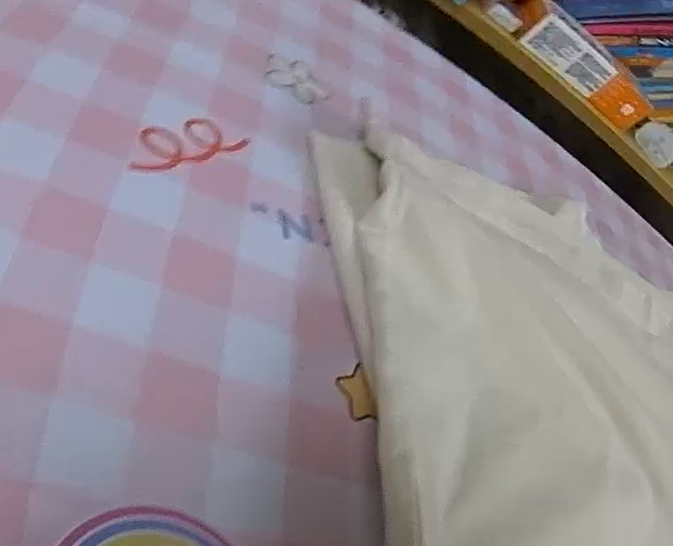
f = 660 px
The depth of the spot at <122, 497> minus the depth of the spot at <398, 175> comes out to -16.7cm.
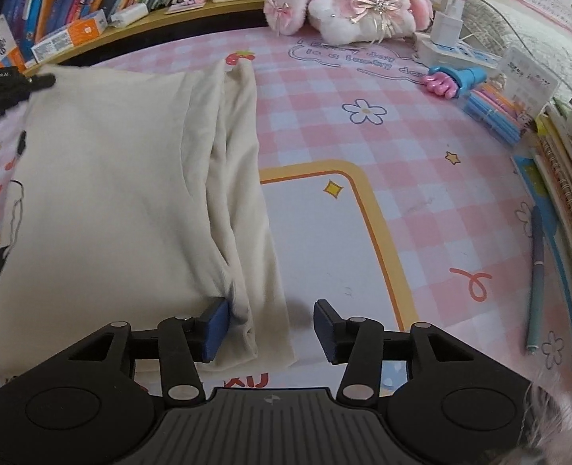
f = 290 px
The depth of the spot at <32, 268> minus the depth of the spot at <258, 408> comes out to 11.6cm.
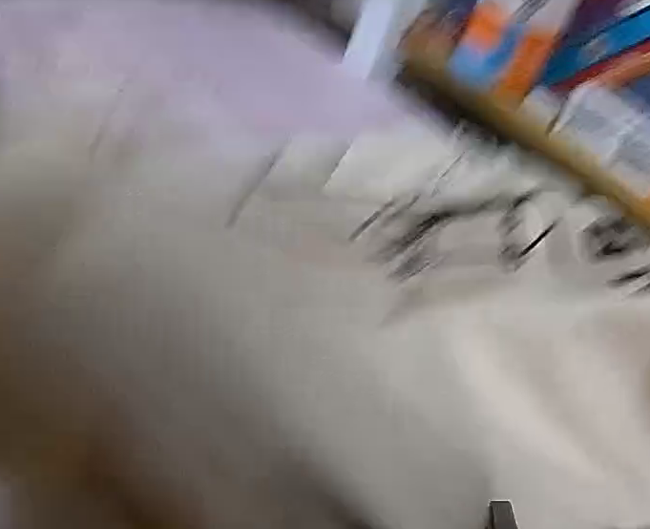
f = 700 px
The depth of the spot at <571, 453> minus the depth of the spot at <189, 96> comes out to -28.2cm.
